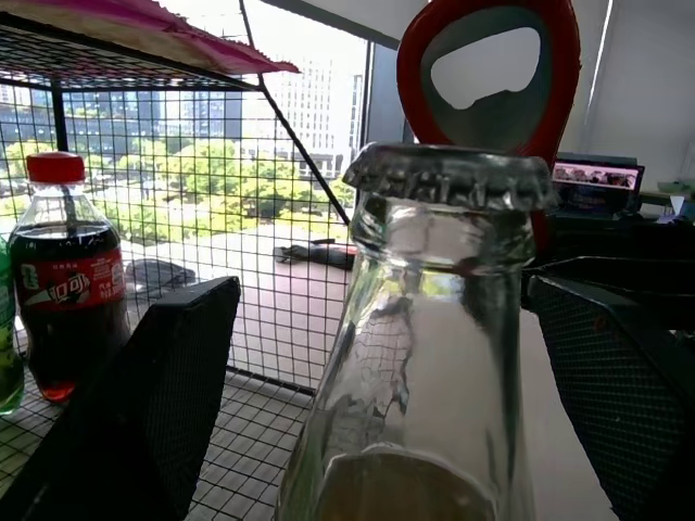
closest between the point at (533, 299) and the point at (12, 302) = the point at (533, 299)
the point at (100, 310) distance to camera = 266 mm
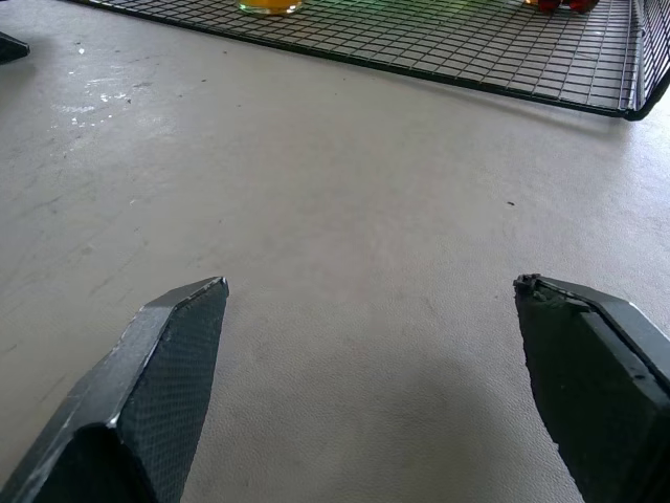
closest between the point at (530, 484) and the point at (195, 198) = the point at (530, 484)
the point at (620, 155) distance to camera = 168 mm
